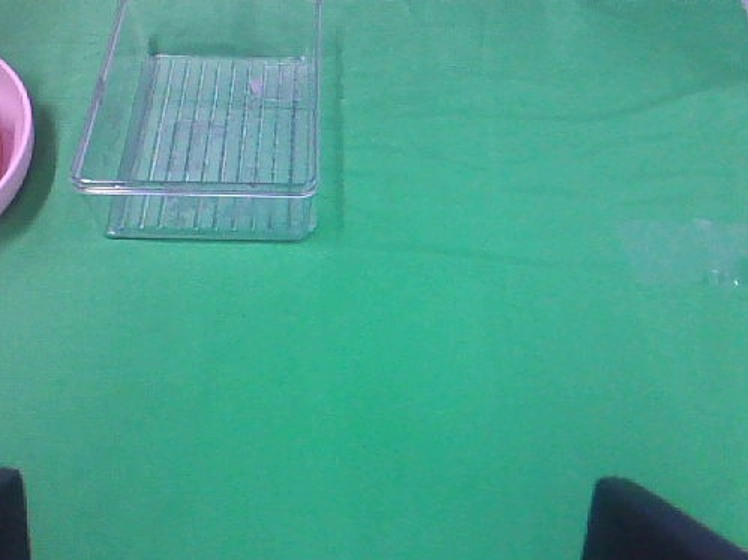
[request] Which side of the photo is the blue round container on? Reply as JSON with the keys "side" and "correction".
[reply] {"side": "left", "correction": "The round container is pink, not blue."}
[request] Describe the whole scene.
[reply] A clear plastic bin with a ribbed bottom sits at the upper left of a green surface, and part of a round pink container shows at the left edge. A clear, shiny patch is visible on the right. Dark gripper tips poke in at the two bottom corners.
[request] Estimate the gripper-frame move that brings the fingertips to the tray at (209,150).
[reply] Left by 0.057 metres, up by 0.011 metres, forward by 0.383 metres.
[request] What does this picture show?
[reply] It shows a green surface seen from above, with a clear plastic bin, part of a pink round container, and the dark tips of a gripper.
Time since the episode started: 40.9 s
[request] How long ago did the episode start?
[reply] The episode started 40.9 s ago.
